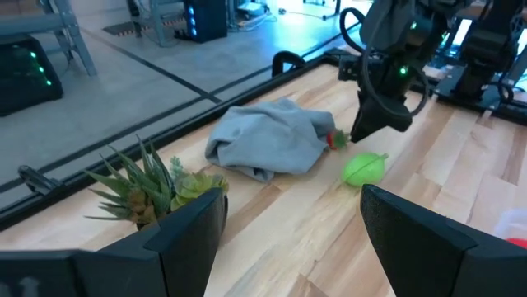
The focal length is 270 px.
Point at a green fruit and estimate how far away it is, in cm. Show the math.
Location: (363, 172)
Edges: (343, 169), (384, 169)
Size in the image = 384 − 343 = 41 px
Actual size ≈ 5.8 cm
Distance from the camera = focal length × actual size / size in the image = 270 × 5.8 / 41 = 38.2 cm
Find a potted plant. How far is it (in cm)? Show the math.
Location: (154, 190)
Edges: (106, 185), (227, 183)
Size in the image = √((227 − 106)² + (185 − 183)²) = 121 px
Actual size ≈ 12.8 cm
Distance from the camera = focal length × actual size / size in the image = 270 × 12.8 / 121 = 28.6 cm
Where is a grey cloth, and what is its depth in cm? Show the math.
Location: (268, 135)
Edges: (219, 122), (319, 154)
Size in the image = √((319 − 219)² + (154 − 122)²) = 105 px
Actual size ≈ 18.0 cm
Distance from the camera = focal length × actual size / size in the image = 270 × 18.0 / 105 = 46.3 cm
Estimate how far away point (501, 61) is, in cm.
51.6
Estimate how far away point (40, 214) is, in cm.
36.4
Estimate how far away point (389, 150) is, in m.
0.484
